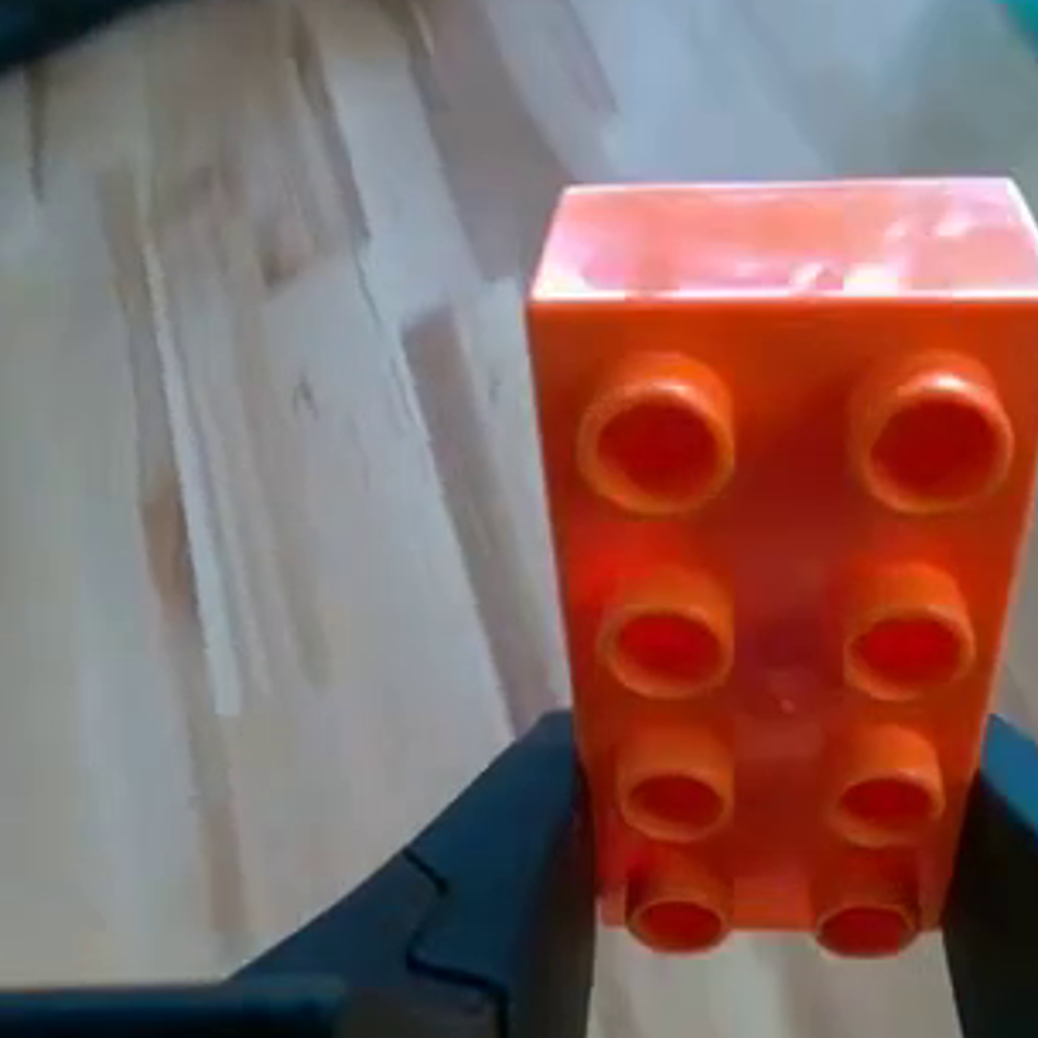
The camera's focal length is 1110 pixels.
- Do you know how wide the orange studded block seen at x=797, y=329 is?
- It measures about 3.1cm.
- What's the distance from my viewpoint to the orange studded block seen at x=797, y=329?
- Roughly 6.6cm from the viewpoint.
